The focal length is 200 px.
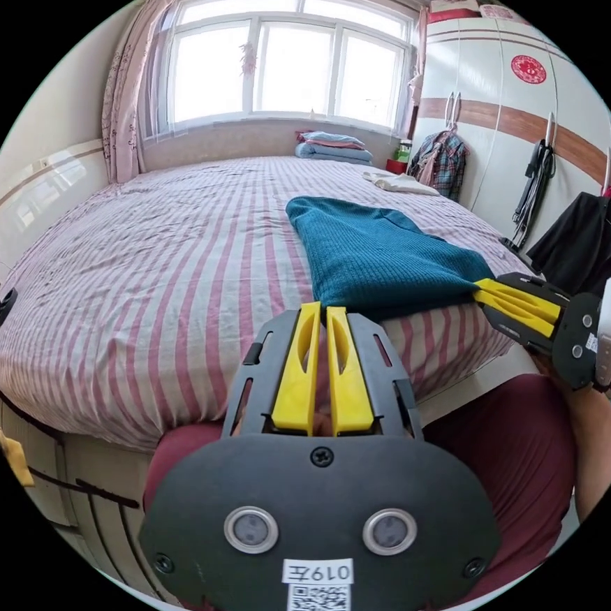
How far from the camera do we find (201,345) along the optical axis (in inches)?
10.17

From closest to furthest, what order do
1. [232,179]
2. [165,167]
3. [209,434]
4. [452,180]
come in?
[209,434] → [232,179] → [452,180] → [165,167]

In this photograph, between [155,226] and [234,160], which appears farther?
[234,160]

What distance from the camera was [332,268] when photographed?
0.296 meters

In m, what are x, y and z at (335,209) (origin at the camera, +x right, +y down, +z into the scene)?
(0.089, -0.291, 0.553)

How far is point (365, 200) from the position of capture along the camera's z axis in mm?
803

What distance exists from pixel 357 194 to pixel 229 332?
36.07 inches

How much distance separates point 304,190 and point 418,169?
215.6cm

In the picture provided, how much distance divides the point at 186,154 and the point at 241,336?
125.58 inches

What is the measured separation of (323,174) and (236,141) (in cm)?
193.4

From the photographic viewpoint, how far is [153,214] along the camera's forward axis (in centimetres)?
69.2

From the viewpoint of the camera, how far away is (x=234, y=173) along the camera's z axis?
1.223 metres

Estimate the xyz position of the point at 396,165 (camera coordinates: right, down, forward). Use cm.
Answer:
(144.4, -227.0, 249.9)

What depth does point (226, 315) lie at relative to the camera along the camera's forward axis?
11.39 inches

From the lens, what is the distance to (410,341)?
29.9cm

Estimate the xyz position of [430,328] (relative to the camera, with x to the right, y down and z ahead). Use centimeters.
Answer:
(22.4, 4.2, 30.9)

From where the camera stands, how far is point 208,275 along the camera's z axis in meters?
0.359

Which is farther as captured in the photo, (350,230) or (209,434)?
(350,230)

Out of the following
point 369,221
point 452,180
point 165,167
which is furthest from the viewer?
point 165,167

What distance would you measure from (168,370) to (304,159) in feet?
7.804

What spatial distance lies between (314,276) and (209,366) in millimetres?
216

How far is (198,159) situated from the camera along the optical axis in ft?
6.838

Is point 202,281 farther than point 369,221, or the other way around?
point 369,221
